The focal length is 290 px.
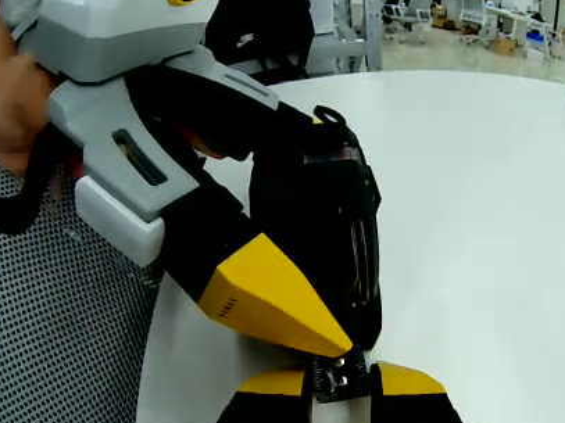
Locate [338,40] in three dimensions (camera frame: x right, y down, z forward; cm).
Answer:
(16.3, -58.7, 87.3)

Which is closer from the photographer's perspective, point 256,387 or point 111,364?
point 256,387

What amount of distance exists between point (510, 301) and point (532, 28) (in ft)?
16.197

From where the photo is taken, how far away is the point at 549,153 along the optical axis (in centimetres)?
19.4

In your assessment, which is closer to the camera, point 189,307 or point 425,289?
point 425,289

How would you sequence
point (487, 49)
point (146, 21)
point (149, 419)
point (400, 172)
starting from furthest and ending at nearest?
1. point (487, 49)
2. point (400, 172)
3. point (149, 419)
4. point (146, 21)

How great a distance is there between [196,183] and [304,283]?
49 mm

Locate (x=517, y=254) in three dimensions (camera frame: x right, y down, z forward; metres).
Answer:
(0.144, 0.027, 0.139)

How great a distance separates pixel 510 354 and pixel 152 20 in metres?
0.210

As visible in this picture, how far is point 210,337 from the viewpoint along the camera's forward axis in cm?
15.4

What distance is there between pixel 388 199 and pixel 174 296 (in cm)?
16.3

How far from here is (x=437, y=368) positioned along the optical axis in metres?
0.111

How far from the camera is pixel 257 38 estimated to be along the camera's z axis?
853 millimetres

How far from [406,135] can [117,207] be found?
0.257 meters

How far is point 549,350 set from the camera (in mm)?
92

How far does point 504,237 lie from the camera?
0.492 ft

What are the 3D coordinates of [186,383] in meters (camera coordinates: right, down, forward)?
(-0.057, 0.092, 0.135)

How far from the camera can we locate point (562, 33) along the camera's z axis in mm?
2415

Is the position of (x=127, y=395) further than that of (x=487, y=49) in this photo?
No

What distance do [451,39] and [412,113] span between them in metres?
4.188

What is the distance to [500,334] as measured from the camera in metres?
0.110

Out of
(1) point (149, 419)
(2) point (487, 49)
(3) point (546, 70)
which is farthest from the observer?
(2) point (487, 49)

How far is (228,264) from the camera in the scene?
0.083 metres
